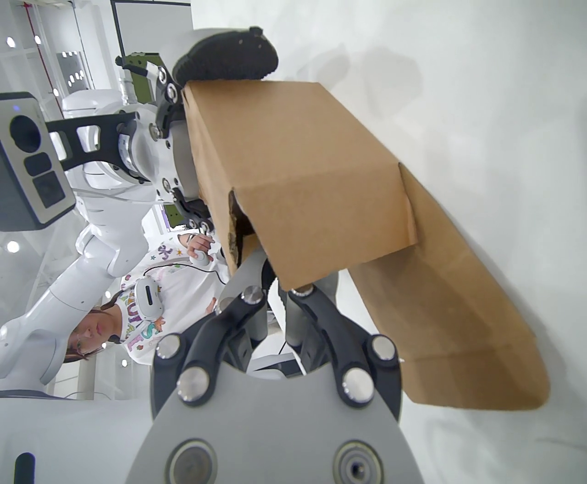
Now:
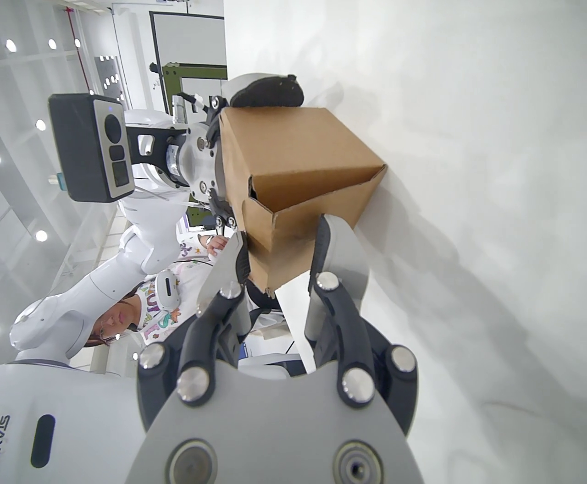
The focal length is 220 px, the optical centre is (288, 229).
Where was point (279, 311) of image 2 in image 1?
[269, 310]
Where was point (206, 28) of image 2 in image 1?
[171, 14]
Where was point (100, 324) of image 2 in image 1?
[76, 338]
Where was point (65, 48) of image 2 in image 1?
[25, 46]
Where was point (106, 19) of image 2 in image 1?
[67, 13]
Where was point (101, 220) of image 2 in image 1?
[75, 224]
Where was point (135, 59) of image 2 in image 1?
[99, 53]
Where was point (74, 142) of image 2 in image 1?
out of view
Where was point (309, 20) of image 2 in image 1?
out of view
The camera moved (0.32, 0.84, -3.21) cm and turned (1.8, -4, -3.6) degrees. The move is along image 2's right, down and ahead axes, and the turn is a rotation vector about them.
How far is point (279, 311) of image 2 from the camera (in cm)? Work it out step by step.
Same point in image 1: (269, 310)
Lens distortion: small
Corrected for the turn = (269, 310) rotated by (-1.8, 4, 3.6) degrees = (279, 317)
Shift in y = 317 - 311 = 6 px, too small to triangulate
Depth by eye ≈ 83.1 cm
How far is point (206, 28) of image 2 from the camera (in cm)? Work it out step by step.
Same point in image 1: (171, 14)
Lens distortion: too large to triangulate
Depth by eye ≈ 116.2 cm
